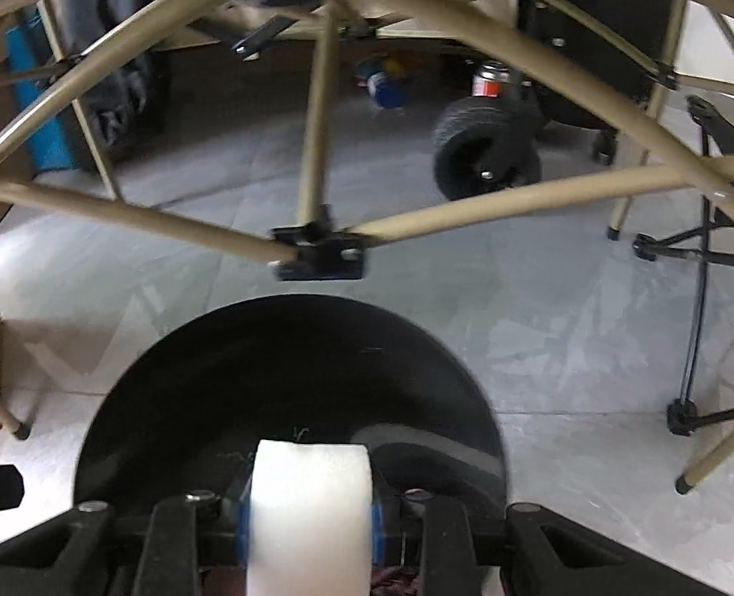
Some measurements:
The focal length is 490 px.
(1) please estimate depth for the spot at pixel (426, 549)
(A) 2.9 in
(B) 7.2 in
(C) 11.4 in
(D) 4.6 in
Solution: A
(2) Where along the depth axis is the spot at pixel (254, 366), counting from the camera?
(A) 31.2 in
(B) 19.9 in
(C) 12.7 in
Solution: C
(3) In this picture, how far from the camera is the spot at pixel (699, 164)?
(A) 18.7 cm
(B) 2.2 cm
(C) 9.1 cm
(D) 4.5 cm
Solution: A
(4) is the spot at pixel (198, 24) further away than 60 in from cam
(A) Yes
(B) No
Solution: B
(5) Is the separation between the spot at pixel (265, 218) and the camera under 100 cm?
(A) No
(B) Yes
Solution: B
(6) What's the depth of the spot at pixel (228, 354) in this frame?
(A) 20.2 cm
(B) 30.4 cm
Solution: B
